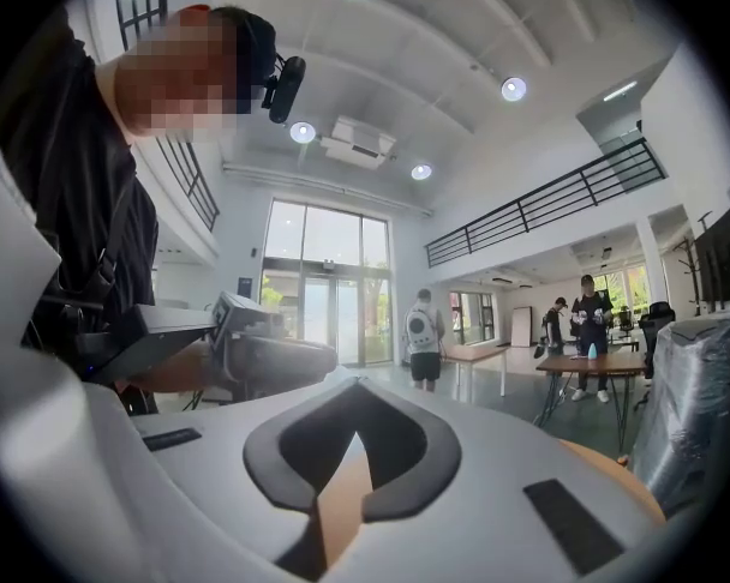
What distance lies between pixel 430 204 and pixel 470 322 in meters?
5.532

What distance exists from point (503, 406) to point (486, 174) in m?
5.966

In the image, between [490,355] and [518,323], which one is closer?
[490,355]

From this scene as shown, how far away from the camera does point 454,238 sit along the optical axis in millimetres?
5612

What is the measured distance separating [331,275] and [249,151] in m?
4.789

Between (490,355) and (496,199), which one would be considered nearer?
(490,355)

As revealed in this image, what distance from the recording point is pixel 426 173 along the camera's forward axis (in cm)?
500.1

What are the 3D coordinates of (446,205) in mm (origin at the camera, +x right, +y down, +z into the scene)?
(2976, -3117, 5960)

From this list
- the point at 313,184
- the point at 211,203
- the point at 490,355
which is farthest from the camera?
the point at 313,184

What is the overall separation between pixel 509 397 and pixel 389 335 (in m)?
4.111

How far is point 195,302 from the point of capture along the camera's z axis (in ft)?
11.489

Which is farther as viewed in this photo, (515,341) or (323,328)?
(515,341)

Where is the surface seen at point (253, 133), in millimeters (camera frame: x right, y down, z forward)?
(-3208, -4581, 3718)

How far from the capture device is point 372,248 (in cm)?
640.5

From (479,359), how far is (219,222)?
651.1 centimetres

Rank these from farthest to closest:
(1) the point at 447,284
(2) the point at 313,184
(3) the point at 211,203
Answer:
1. (1) the point at 447,284
2. (2) the point at 313,184
3. (3) the point at 211,203

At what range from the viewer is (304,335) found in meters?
5.116

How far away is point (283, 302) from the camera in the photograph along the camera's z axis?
4.962 meters

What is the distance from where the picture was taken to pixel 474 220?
4.897 m

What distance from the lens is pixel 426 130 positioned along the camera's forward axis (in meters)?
4.208

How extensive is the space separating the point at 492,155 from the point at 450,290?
518.0 centimetres

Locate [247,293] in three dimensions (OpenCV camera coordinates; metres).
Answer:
(-3.011, 0.061, 4.195)

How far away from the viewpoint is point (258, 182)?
4568 mm
